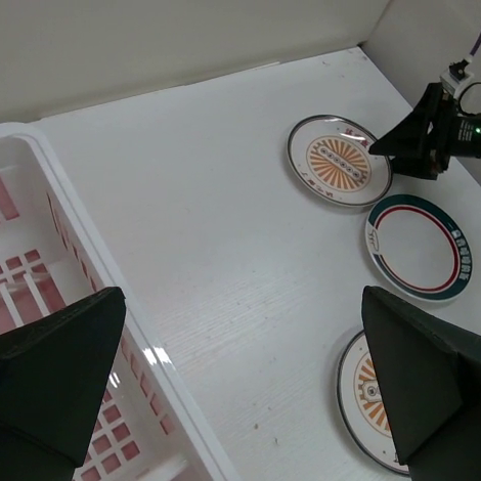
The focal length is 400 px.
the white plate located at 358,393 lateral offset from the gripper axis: 13.0cm right
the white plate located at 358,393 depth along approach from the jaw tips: 8.7cm
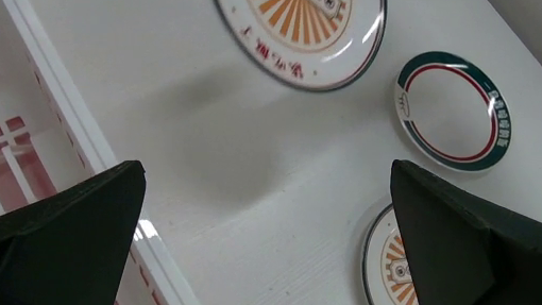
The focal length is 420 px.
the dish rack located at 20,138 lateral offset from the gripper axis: 24.6cm left
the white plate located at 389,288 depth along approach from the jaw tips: 6.0cm
